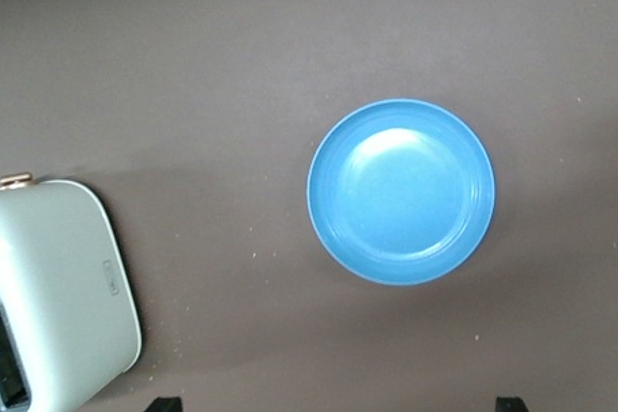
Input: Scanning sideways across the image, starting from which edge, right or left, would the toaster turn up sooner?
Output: left
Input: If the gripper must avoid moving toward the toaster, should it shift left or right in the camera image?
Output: right
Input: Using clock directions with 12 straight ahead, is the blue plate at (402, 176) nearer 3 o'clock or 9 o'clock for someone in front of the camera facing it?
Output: 9 o'clock
